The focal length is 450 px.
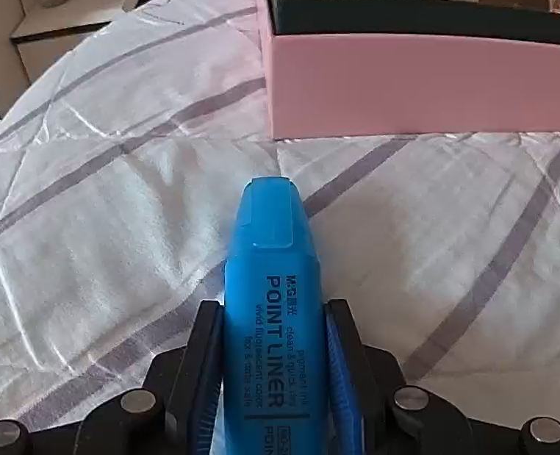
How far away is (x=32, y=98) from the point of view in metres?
0.195

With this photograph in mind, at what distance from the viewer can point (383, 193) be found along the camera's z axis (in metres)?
0.156

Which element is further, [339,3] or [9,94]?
[9,94]

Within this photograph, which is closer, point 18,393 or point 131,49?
point 18,393

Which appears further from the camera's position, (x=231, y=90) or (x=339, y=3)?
(x=231, y=90)

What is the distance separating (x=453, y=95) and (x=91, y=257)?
0.146 metres

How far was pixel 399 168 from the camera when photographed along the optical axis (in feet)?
0.538

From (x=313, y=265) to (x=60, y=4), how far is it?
107.3 centimetres

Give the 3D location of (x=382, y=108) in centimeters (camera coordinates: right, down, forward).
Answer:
(4.0, -4.5, 16.7)

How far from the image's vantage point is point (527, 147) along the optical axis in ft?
0.572

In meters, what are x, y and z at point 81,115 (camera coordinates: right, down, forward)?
(-0.087, -0.049, 0.181)

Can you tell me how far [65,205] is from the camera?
0.489ft

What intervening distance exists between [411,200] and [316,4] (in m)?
0.074

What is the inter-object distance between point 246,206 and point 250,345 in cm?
4.4

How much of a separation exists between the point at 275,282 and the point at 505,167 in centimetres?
11.3

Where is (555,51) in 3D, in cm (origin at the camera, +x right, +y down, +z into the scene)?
(11.2, -6.9, 14.8)

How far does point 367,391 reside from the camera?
0.268 ft

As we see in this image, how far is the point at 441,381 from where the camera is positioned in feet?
0.373

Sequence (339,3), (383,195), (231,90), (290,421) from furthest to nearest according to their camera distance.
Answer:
(231,90) → (383,195) → (339,3) → (290,421)

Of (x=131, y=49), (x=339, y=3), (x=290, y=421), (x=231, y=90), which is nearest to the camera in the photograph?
(x=290, y=421)

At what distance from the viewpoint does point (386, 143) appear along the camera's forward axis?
173 millimetres

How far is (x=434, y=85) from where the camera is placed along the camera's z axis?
160 millimetres
